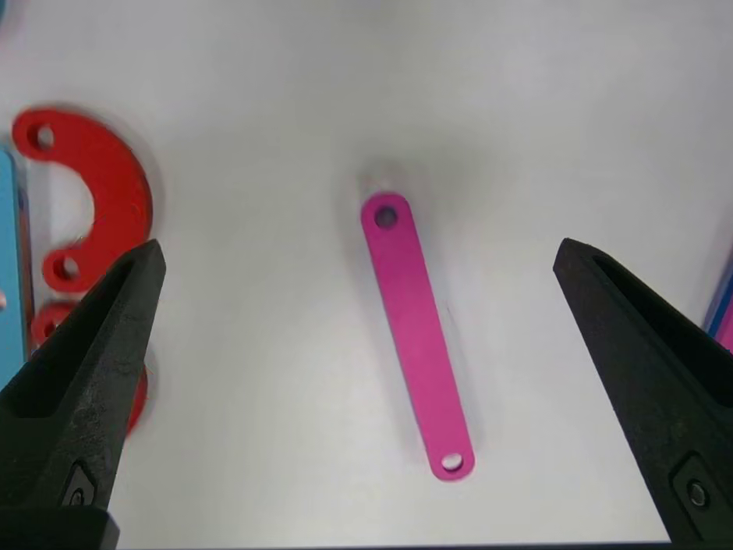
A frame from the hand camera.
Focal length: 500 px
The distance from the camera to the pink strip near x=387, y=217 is 199 millimetres.
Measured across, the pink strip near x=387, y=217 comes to 20 millimetres.
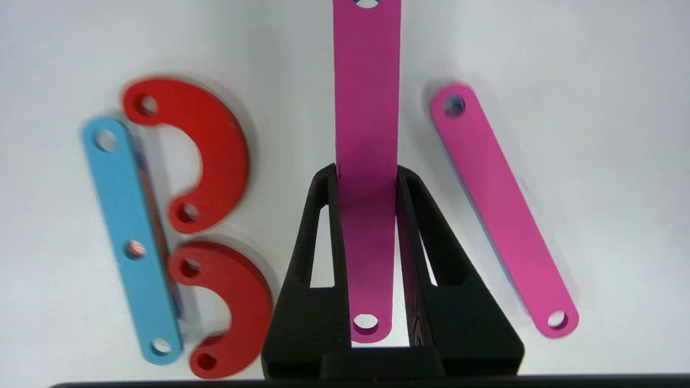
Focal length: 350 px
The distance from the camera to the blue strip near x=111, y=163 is 151 millimetres.
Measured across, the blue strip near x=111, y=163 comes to 21 millimetres.
